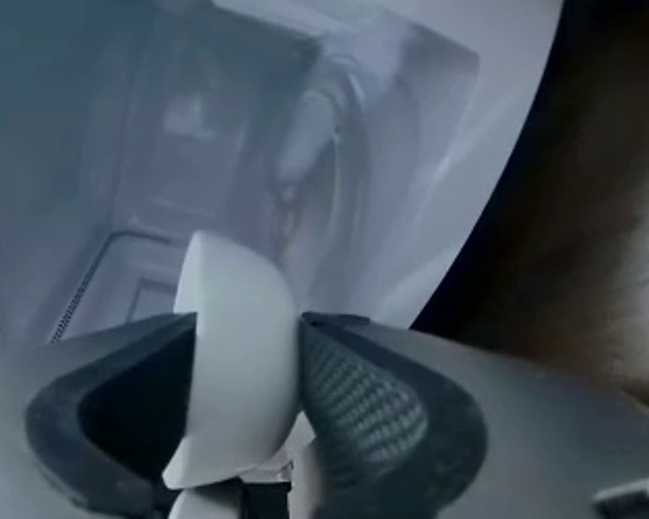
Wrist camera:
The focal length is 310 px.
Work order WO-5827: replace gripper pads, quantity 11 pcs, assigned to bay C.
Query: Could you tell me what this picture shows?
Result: A gripper holds a smooth, curved white object in front of a pale, hollow interior, with a dark brown surface off to the right.
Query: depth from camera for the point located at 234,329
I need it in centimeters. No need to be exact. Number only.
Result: 10
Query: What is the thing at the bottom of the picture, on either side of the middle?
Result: It is a pair of dark, padded gripper fingers.
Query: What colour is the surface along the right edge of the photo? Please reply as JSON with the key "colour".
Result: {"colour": "brown"}
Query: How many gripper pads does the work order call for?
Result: The work order calls for 11 pcs.
